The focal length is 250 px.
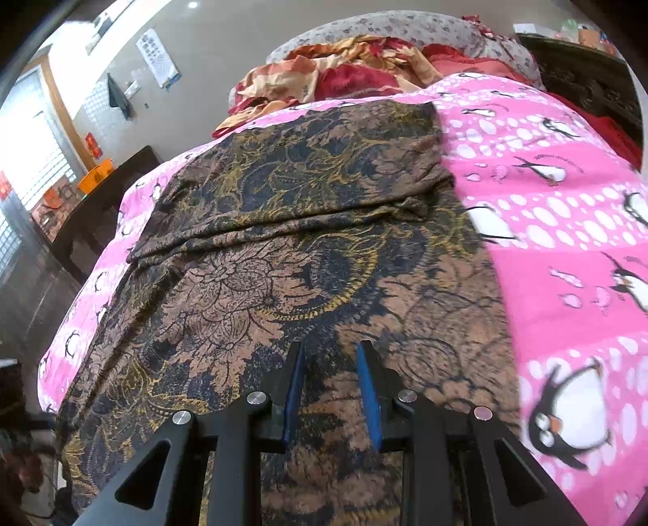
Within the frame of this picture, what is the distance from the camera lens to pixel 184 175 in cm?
33.8

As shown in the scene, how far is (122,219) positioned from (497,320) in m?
0.689

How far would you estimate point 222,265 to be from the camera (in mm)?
192

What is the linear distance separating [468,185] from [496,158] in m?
0.061

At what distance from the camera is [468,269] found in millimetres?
113

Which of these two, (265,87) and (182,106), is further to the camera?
(182,106)

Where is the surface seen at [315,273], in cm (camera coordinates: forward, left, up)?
(15.7, 0.7, 0.7)

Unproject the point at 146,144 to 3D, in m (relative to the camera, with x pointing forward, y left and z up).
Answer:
(1.244, 1.307, 1.029)

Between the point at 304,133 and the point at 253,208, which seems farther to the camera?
the point at 304,133

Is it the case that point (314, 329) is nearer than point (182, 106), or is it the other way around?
point (314, 329)

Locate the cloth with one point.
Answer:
(284, 263)

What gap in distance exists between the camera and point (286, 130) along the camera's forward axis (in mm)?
291

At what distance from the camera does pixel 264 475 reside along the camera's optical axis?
88mm

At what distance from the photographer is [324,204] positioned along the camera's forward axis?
185 mm

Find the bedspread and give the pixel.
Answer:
(567, 263)

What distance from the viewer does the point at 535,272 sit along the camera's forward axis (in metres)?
0.103

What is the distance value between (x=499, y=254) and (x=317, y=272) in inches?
4.44

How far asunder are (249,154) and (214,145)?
15.7cm

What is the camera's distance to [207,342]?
0.144m
